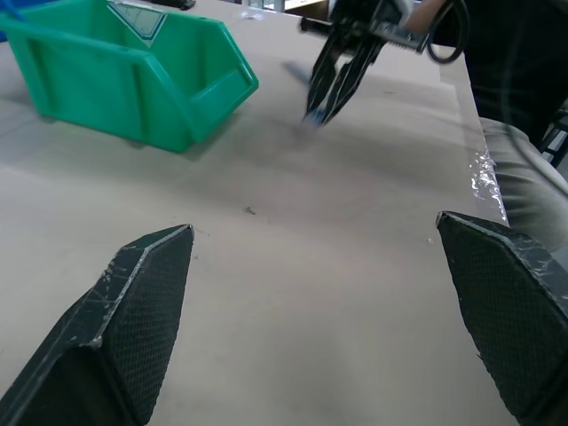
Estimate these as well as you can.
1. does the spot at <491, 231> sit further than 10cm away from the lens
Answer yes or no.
No.
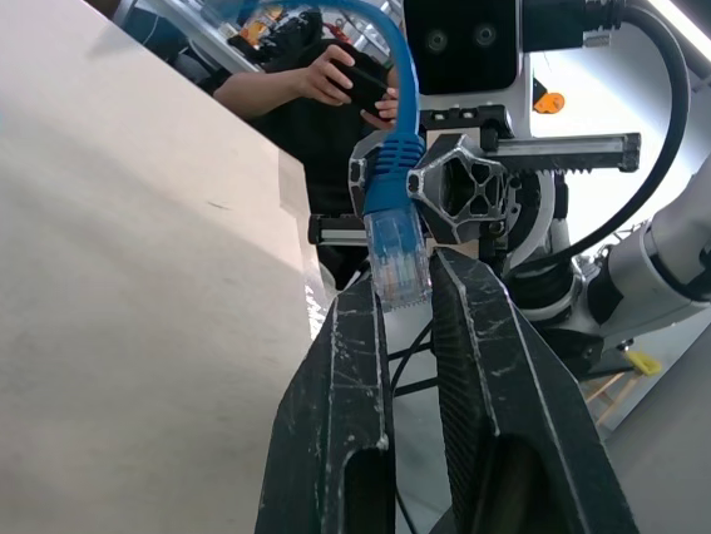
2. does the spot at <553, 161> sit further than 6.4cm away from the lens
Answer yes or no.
Yes.
